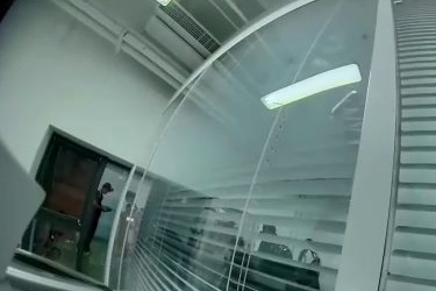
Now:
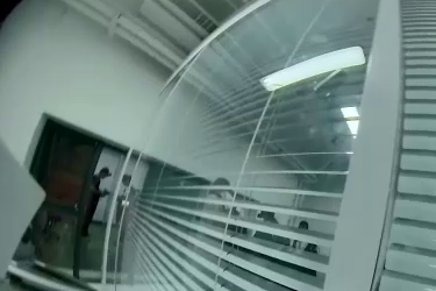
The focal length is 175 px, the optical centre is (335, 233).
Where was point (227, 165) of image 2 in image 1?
[231, 181]
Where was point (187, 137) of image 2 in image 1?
[190, 154]
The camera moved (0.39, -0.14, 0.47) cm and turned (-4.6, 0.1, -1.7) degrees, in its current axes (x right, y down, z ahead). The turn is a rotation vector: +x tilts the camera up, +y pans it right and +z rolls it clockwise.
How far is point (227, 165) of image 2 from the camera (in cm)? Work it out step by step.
Match in image 1: (231, 181)
Lens distortion: too large to triangulate
Depth ≈ 24.5 cm
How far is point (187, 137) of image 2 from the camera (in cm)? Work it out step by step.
Match in image 1: (190, 154)
Lens distortion: too large to triangulate
Depth ≈ 34.2 cm
